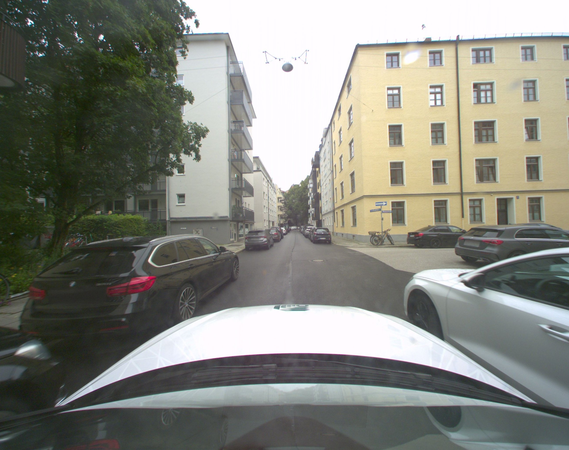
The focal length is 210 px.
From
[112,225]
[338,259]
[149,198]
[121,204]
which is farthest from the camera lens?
[121,204]

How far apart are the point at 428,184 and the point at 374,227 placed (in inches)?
223

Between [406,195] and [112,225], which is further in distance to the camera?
[406,195]

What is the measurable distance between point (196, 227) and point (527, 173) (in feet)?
93.4

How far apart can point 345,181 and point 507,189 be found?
13.5 m

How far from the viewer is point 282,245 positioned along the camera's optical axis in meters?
17.7

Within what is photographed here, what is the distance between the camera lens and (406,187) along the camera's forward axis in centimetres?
1776

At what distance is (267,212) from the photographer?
158ft

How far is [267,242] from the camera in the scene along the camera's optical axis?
1478 centimetres

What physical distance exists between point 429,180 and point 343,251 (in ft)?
37.3

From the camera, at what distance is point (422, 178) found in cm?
1775

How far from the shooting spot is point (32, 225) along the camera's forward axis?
5.82 meters

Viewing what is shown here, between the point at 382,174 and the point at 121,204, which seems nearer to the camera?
the point at 382,174

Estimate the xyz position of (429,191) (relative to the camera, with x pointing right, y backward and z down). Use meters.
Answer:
(11.78, -17.72, -2.61)

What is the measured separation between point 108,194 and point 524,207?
27339 millimetres

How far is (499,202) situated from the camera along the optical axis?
1825 cm

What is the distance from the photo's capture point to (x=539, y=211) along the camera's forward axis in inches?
695

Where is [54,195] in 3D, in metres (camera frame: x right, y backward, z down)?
(-8.98, -8.16, -1.07)

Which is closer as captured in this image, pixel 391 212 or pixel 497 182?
pixel 391 212

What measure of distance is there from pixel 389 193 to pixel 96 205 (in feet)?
60.6

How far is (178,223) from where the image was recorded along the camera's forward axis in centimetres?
1953

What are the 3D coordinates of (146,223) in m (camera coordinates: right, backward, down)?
(-11.69, -17.54, -0.02)

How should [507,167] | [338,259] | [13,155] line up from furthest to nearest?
1. [507,167]
2. [338,259]
3. [13,155]
